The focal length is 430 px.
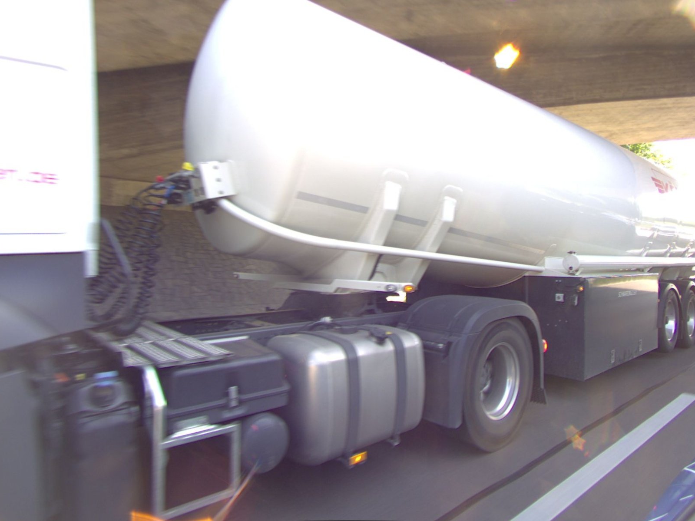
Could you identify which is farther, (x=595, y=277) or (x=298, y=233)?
(x=595, y=277)

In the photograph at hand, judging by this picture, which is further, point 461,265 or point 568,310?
point 568,310

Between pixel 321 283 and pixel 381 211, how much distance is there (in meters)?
1.12

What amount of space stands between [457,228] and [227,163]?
2293mm

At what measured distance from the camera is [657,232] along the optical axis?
20.3 feet

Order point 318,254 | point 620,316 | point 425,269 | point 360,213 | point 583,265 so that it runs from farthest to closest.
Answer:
point 620,316 > point 583,265 > point 425,269 > point 318,254 > point 360,213

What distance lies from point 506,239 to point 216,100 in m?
3.09

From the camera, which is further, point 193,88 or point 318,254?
point 318,254

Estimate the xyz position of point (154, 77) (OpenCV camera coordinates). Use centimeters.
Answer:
(-81, -74, 181)

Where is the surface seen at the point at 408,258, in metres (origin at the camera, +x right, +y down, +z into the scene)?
(0.56, -0.01, 3.92)

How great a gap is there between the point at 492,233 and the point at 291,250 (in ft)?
6.10

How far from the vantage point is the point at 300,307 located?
16.7 ft

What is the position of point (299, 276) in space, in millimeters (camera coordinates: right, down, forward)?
(-486, 156, 4403)

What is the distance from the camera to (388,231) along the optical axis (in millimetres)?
3447

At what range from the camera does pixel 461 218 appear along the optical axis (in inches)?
146

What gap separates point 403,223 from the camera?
3.43m

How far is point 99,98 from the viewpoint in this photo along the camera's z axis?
1685 millimetres

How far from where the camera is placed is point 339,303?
456 cm

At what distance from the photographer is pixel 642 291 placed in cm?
553

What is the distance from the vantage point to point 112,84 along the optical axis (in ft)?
5.63

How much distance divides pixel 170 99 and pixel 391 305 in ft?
11.5

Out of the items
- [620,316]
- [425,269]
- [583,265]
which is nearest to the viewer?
[425,269]

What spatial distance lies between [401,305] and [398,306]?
3 centimetres
